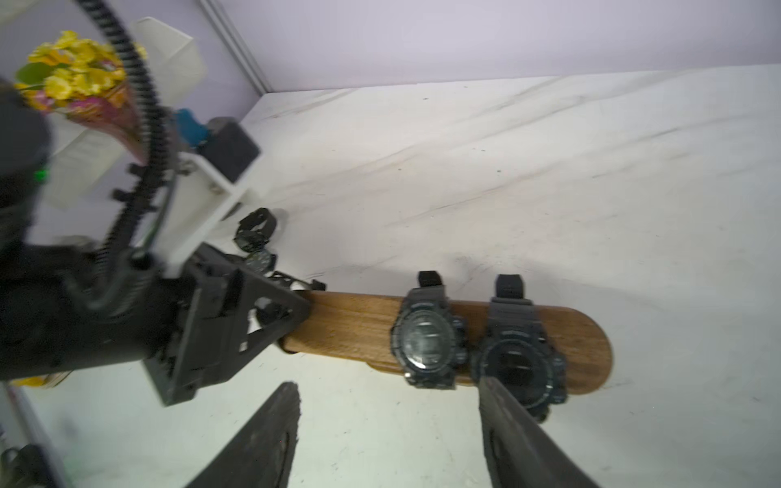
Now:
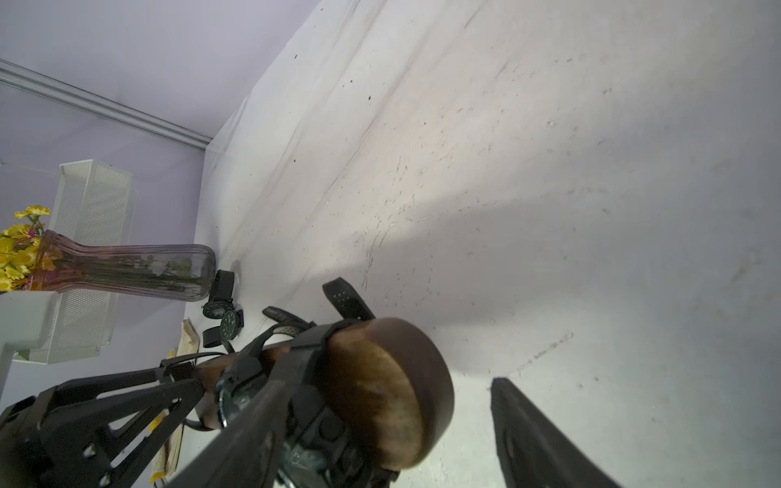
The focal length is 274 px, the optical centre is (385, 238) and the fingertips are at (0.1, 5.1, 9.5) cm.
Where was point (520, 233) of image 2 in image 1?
[606, 311]
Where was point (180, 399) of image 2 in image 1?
[291, 311]
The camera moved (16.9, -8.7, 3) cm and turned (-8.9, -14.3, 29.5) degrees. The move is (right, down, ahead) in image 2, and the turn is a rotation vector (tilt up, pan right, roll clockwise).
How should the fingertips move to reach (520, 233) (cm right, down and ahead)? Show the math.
Same point in image 1: (606, 311)
Lens distortion: small
With the camera's turn undone = (606, 311) rotated by (8.9, 14.3, -29.5) degrees = (749, 110)
Shift in x = 749 - 520 = 229 px
Pixels from centre = 749 - 385 = 364 px
Depth = (focal length * move right - pixels from centre * move ahead) / shift = (274 * 16.9 - 364 * 3) / 229 = (4630.6 - 1092) / 229 = 3538.6 / 229 = 15.5 cm
Right of the camera = (x - centre x) * depth / focal length = (520 - 385) * 15.5 / 274 = 7.6 cm
Down from the camera = (y - centre y) * depth / focal length = (233 - 238) * 15.5 / 274 = -0.3 cm
From the fingertips = (right, down, depth) - fingertips = (7.6, -0.3, 15.5) - (0.1, 5.1, 9.5) = (7.5, -5.4, 6.0) cm
If I closed now, would that point be between the fingertips? no
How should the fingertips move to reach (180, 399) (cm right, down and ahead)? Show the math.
Same point in image 1: (291, 311)
Lens distortion: small
With the camera's turn undone = (291, 311) rotated by (8.9, 14.3, -29.5) degrees = (396, 284)
Shift in x = 396 - 180 = 216 px
Pixels from centre = 396 - 385 = 11 px
Depth = (focal length * move right - pixels from centre * move ahead) / shift = (274 * 16.9 - 11 * 3) / 216 = (4630.6 - 33) / 216 = 4597.6 / 216 = 21.3 cm
Right of the camera: about -16.0 cm
Down from the camera: about 11.7 cm
From the fingertips = (right, down, depth) - fingertips = (-16.0, 11.7, 21.3) - (0.1, 5.1, 9.5) = (-16.1, 6.6, 11.8) cm
If I closed now, would that point be between the fingertips? no
